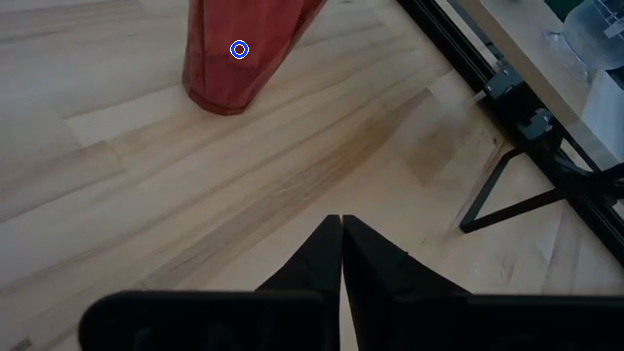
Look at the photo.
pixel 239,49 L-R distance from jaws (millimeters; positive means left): 60
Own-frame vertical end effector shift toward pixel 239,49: up
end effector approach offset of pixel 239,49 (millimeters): 129
